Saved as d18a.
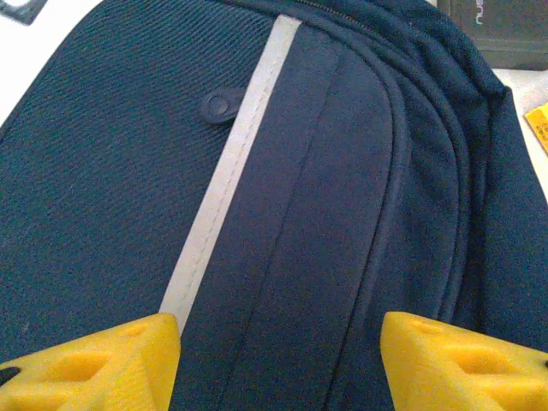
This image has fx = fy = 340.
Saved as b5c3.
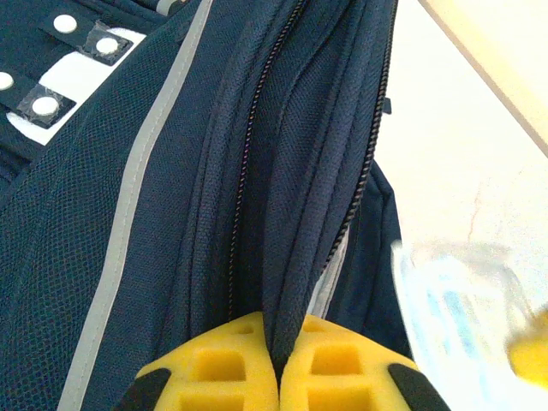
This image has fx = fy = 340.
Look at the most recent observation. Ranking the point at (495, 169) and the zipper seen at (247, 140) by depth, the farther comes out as the point at (495, 169).
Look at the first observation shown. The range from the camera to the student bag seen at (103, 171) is 0.12 meters.
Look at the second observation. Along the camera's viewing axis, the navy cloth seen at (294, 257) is 0.07 meters out.
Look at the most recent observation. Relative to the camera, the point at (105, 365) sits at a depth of 0.10 meters.
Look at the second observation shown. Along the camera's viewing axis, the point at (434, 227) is 0.38 meters out.
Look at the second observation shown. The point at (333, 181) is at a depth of 0.07 meters.
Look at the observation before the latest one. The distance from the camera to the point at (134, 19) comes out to 0.14 meters.
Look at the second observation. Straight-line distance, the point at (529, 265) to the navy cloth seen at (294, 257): 0.46 meters.
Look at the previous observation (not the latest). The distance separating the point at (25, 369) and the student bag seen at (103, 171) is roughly 0.08 meters.
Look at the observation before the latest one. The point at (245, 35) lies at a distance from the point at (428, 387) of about 0.13 meters.
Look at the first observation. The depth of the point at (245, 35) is 0.13 meters.
